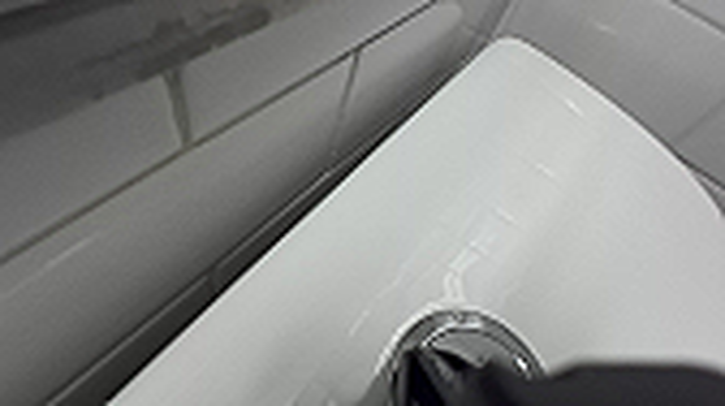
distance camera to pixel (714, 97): 270 millimetres.
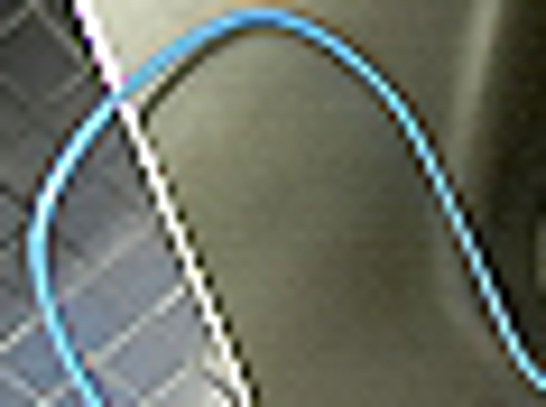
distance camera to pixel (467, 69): 284 millimetres.
